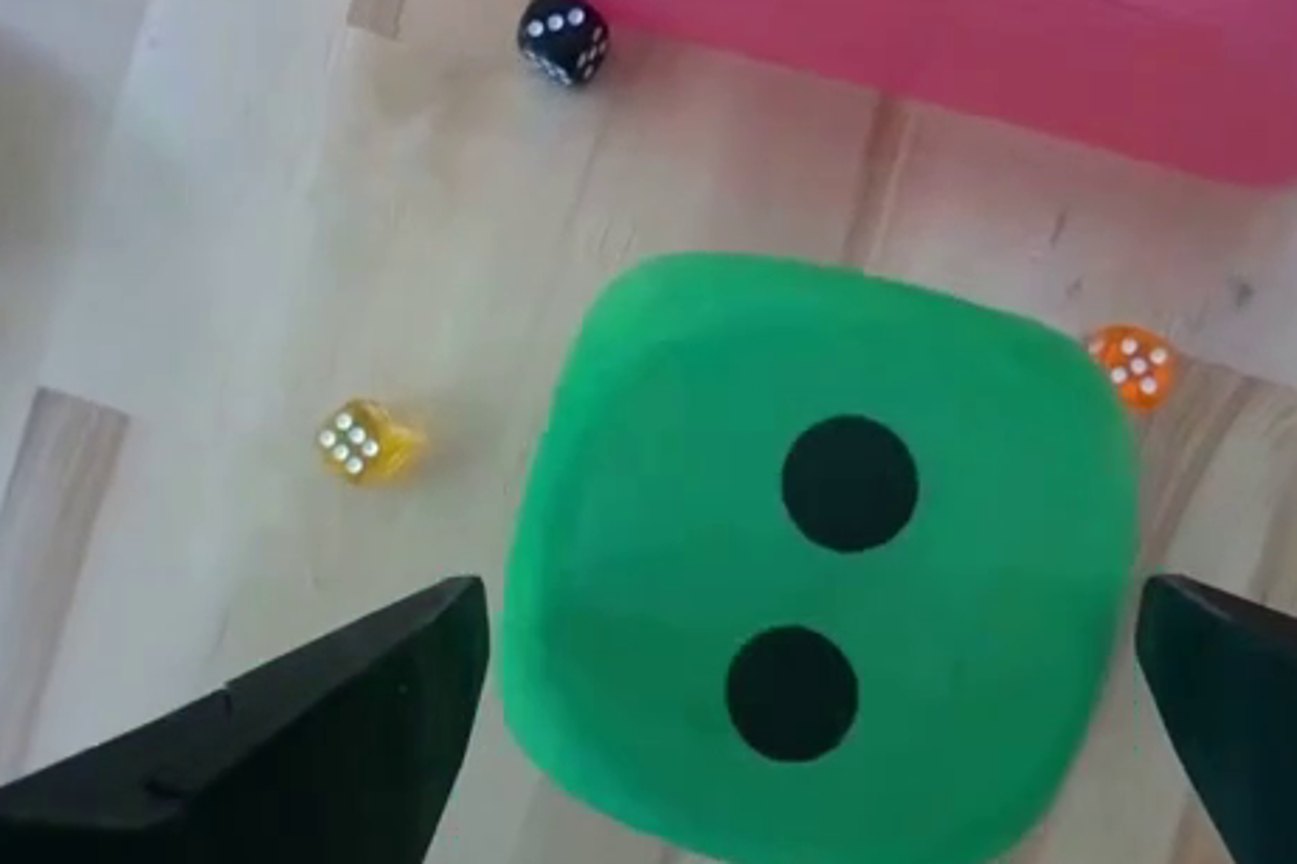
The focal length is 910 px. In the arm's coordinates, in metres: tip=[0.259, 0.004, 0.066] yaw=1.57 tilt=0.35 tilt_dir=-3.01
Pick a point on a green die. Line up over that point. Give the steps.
Green die: pixel (814, 612)
Where the gripper would land: (820, 608)
Offset right in the picture ≈ 0.000 m
Offset up in the picture ≈ 0.000 m
Picture right, in the arm's axes = (cos(yaw), sin(yaw)) = (cos(1.57), sin(1.57)) = (0.001, 1.000)
Picture up, in the arm's axes = (-sin(yaw), cos(yaw)) = (-1.000, 0.001)
Move = offset right × picture right + offset up × picture up = 0.000 × (0.001, 1.000) + 0.000 × (-1.000, 0.001) = (0.000, 0.000) m
Goal = tip + move = (0.259, 0.004) + (0.000, 0.000) = (0.259, 0.004) m
Length of the move = √(0.000² + 0.000²) = 0.000 m
Lined up before the move (within 0.02 m)? 0.000 < 0.02, so yes
